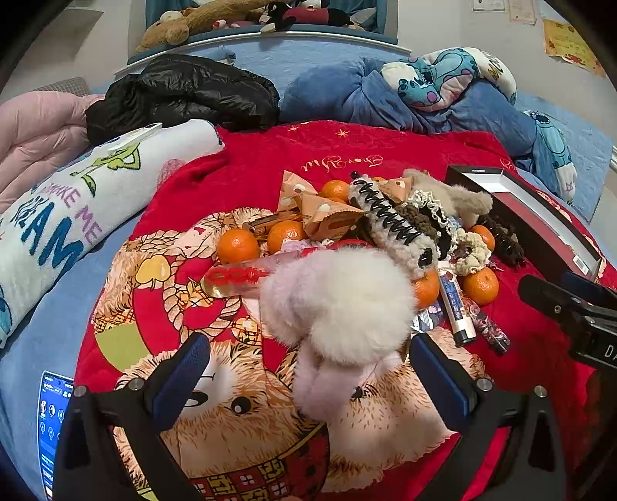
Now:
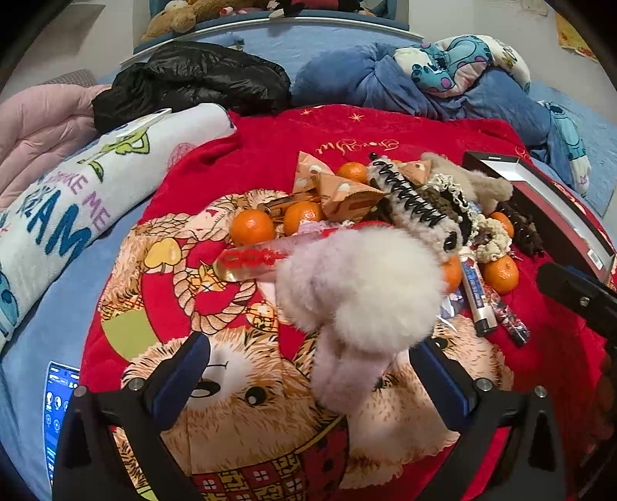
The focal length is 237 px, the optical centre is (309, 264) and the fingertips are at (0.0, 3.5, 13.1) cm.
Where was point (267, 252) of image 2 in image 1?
[251, 270]
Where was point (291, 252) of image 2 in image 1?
[273, 270]
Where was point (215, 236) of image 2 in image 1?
[203, 253]
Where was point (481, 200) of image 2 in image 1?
[461, 215]
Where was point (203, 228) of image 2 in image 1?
[191, 246]
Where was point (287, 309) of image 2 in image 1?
[269, 324]
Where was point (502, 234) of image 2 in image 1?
[481, 247]
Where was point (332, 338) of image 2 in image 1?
[310, 351]
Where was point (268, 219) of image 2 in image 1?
[253, 238]
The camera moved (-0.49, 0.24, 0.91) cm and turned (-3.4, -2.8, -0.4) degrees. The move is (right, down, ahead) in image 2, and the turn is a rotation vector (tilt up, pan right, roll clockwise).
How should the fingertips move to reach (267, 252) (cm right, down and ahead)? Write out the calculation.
In image 1: (251, 270)
Lens distortion: small
Without the rotation = (251, 270) rotated by (3.4, 2.8, 0.4) degrees = (263, 256)
Shift in x = 263 − 267 = -4 px, too small to triangulate
Depth by eye ≈ 15.7 cm
Right of the camera = (x − centre x) × depth / focal length = (267 − 309) × 15.7 / 237 = -2.8 cm
Down from the camera = (y − centre y) × depth / focal length = (252 − 264) × 15.7 / 237 = -0.8 cm
From the fingertips = (right, down, depth) − fingertips = (-2.8, -0.8, 15.7) − (0.0, 3.5, 13.1) = (-2.8, -4.3, 2.6) cm
If I closed now, would that point be between the fingertips? no
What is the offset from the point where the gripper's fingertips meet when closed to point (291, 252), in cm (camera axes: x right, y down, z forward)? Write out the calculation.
In image 1: (273, 270)
Lens distortion: small
Without the rotation = (273, 270) rotated by (3.4, 2.8, 0.4) degrees = (285, 256)
Shift in x = 285 − 291 = -6 px, too small to triangulate
Depth by eye ≈ 14.9 cm
Right of the camera = (x − centre x) × depth / focal length = (291 − 309) × 14.9 / 237 = -1.1 cm
Down from the camera = (y − centre y) × depth / focal length = (252 − 264) × 14.9 / 237 = -0.8 cm
From the fingertips = (right, down, depth) − fingertips = (-1.1, -0.8, 14.9) − (0.0, 3.5, 13.1) = (-1.1, -4.3, 1.8) cm
If I closed now, would that point be between the fingertips? no
